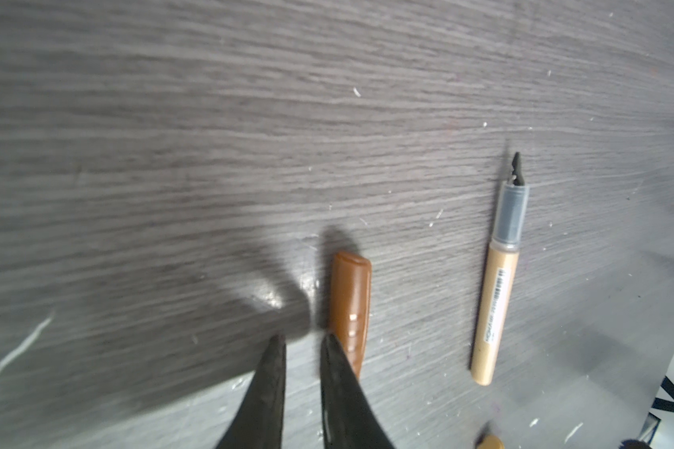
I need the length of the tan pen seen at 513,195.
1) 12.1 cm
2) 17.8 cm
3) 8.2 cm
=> 1) 12.1 cm
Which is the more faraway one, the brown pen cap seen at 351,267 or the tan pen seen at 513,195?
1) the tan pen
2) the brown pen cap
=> 1) the tan pen
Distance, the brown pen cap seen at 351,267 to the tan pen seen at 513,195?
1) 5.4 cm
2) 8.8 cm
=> 2) 8.8 cm
